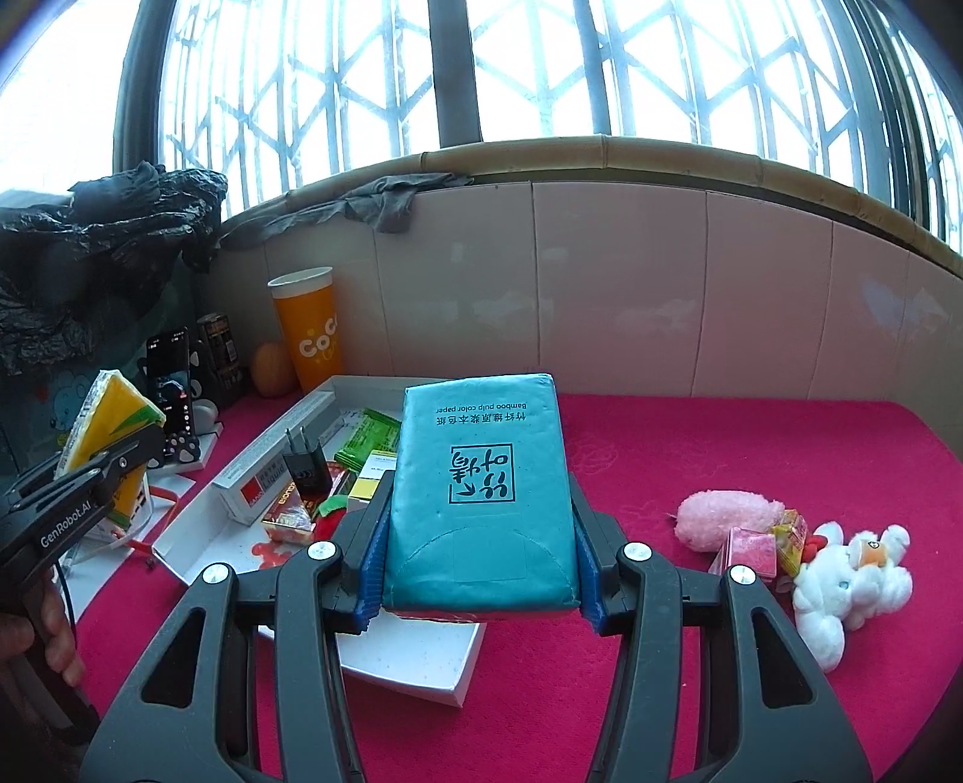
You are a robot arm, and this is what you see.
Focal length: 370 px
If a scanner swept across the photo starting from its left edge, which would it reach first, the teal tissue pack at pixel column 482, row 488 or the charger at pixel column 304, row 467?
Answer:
the charger
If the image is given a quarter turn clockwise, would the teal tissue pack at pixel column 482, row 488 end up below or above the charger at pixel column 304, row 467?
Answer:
below
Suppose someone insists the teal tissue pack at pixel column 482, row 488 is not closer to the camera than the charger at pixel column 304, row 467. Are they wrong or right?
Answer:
wrong
